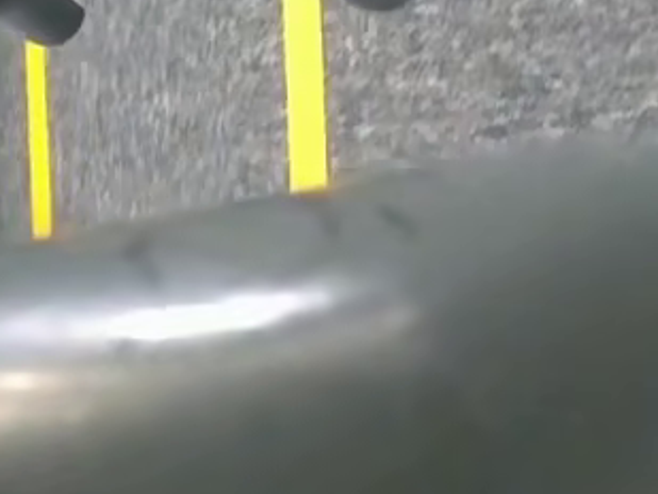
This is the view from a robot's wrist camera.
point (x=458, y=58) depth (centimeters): 73.4
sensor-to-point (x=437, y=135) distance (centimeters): 74.9
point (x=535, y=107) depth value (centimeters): 69.5
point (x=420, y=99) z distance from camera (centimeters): 75.7
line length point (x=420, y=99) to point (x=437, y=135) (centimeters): 3.4
